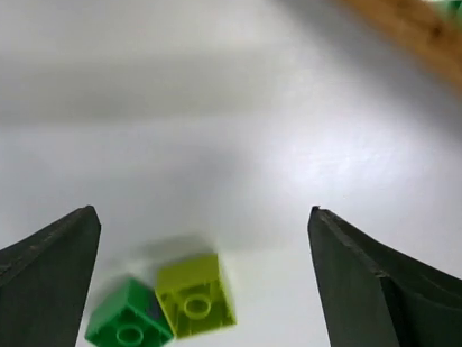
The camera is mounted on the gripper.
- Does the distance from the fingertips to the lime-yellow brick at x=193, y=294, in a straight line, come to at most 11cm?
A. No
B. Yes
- B. Yes
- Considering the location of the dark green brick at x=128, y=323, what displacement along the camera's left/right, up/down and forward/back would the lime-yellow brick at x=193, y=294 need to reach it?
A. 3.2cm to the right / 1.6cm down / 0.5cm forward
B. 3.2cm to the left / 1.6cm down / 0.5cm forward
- B. 3.2cm to the left / 1.6cm down / 0.5cm forward
